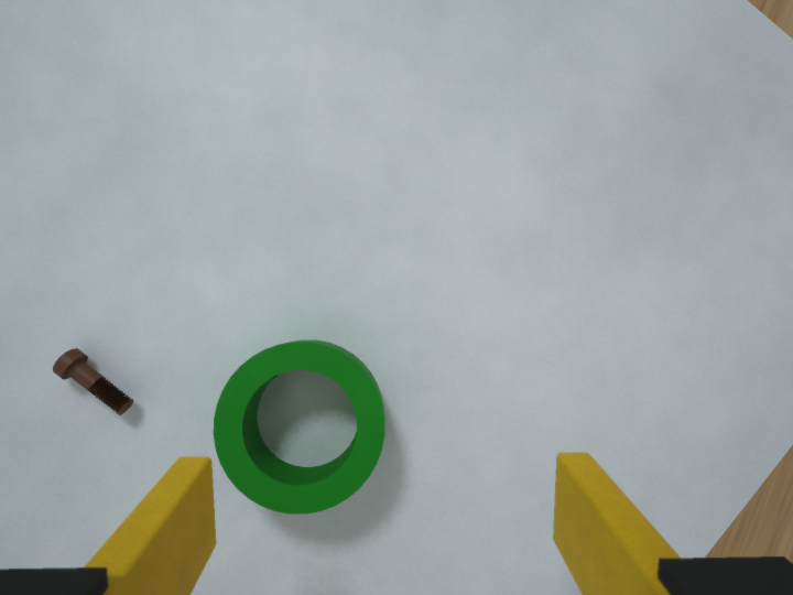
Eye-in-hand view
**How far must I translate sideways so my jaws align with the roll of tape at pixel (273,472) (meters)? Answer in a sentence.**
The left/right gap between the gripper fingers and the roll of tape at pixel (273,472) measures 0.032m to the left.

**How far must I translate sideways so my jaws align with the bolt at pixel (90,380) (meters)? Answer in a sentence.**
The left/right gap between the gripper fingers and the bolt at pixel (90,380) measures 0.088m to the left.

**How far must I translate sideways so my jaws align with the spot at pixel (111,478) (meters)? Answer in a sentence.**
The left/right gap between the gripper fingers and the spot at pixel (111,478) measures 0.085m to the left.

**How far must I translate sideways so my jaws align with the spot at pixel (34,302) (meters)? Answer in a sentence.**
The left/right gap between the gripper fingers and the spot at pixel (34,302) measures 0.110m to the left.

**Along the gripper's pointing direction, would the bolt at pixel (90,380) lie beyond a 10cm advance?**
no

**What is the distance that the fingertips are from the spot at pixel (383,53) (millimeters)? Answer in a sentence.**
The straight-line distance between the gripper tips and the spot at pixel (383,53) is 138mm.

